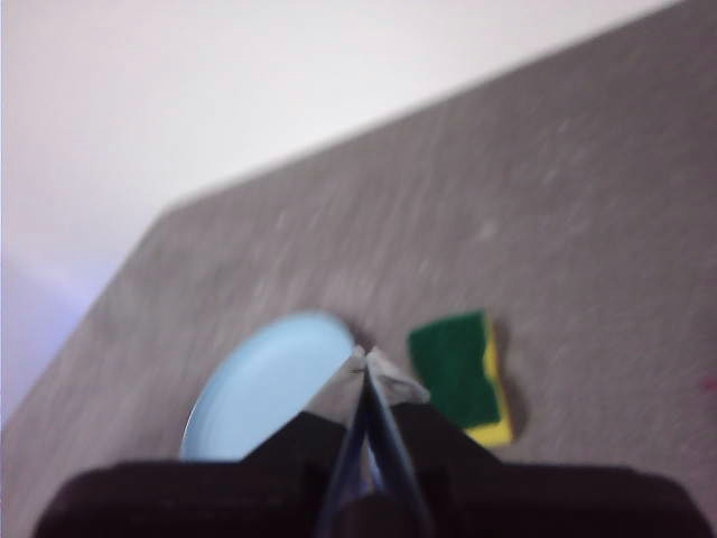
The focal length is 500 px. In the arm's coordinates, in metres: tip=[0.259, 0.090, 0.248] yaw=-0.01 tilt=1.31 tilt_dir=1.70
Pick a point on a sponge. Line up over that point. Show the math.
Sponge: at (459, 371)
Going straight down, the gripper lands: below the image
Offset right in the image ≈ -0.026 m
Offset up in the image ≈ 0.159 m
Image right, in the arm's axes = (cos(yaw), sin(yaw)) = (cos(-0.01), sin(-0.01)) = (1.000, -0.010)
Image up, in the arm's axes = (-sin(yaw), cos(yaw)) = (0.010, 1.000)
Move = offset right * image right + offset up * image up = -0.026 * (1.000, -0.010) + 0.159 * (0.010, 1.000) = (-0.024, 0.159) m
Target = tip + move = (0.259, 0.090) + (-0.024, 0.159) = (0.235, 0.249) m
Distance to move = sqrt((-0.024)^2 + 0.159^2) = 0.161 m
Already lined up (within 0.02 m)? 0.161 >= 0.02, so no
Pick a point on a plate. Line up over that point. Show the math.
Plate: at (263, 387)
Going straight down, the gripper lands: below the image
Offset right in the image ≈ -0.240 m
Offset up in the image ≈ 0.247 m
Image right, in the arm's axes = (cos(yaw), sin(yaw)) = (cos(-0.01), sin(-0.01)) = (1.000, -0.010)
Image up, in the arm's axes = (-sin(yaw), cos(yaw)) = (0.010, 1.000)
Move = offset right * image right + offset up * image up = -0.240 * (1.000, -0.010) + 0.247 * (0.010, 1.000) = (-0.238, 0.249) m
Target = tip + move = (0.259, 0.090) + (-0.238, 0.249) = (0.021, 0.339) m
Distance to move = sqrt((-0.238)^2 + 0.249^2) = 0.344 m
Already lined up (within 0.02 m)? 0.344 >= 0.02, so no
